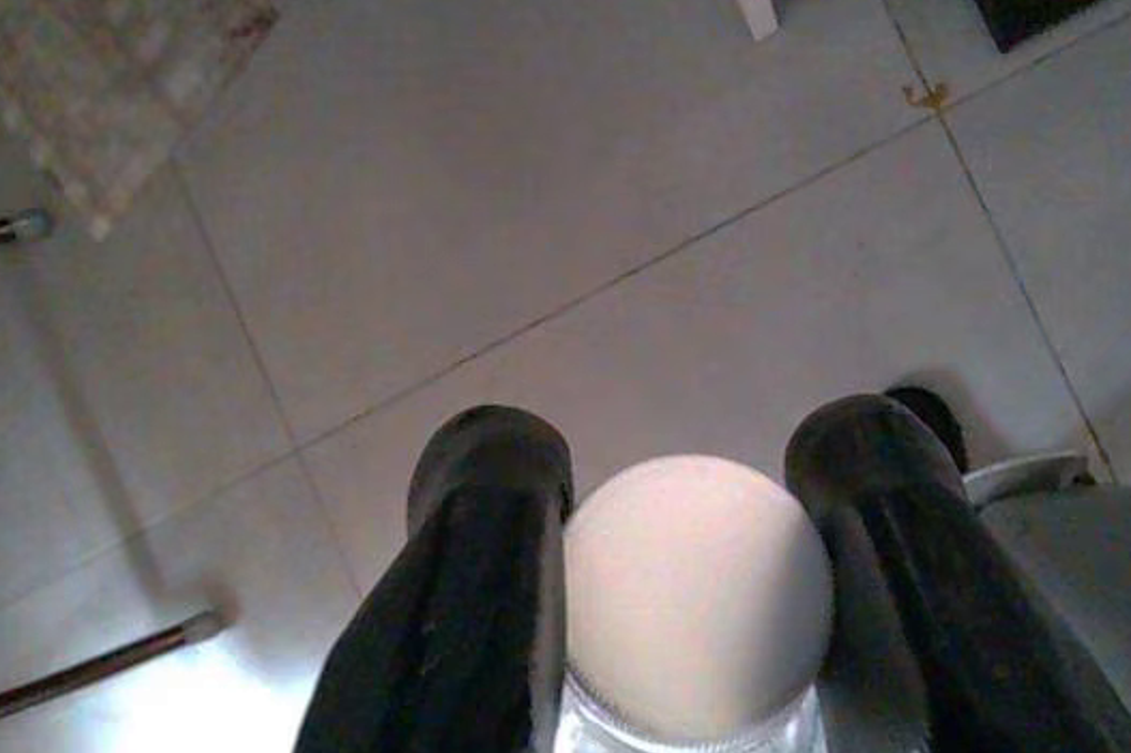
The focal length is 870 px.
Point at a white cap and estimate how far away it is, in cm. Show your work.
Position in the image: (696, 563)
Edge pixels: (695, 455), (703, 740)
Size in pixels = sqrt((703 - 695)^2 + (740 - 455)^2) = 285 px
True size ≈ 2.8 cm
Depth = focal length * true size / size in pixels = 870 * 2.8 / 285 = 8.5 cm
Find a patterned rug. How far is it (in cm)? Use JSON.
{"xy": [106, 16], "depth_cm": 77.1}
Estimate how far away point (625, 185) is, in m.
0.634
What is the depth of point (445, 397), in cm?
69.8
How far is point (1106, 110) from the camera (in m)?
0.541
